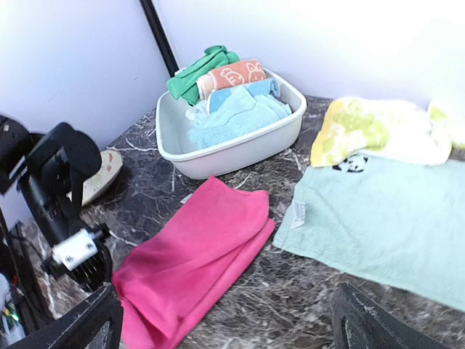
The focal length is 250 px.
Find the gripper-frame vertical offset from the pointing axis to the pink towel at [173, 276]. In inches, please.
down 6.3

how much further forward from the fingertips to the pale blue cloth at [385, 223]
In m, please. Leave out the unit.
0.161

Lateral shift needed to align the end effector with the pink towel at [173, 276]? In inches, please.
left 2.7

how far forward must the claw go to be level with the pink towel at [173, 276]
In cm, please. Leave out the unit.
15.0

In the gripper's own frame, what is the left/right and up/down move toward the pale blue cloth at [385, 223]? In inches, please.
right 8.2, down 3.5

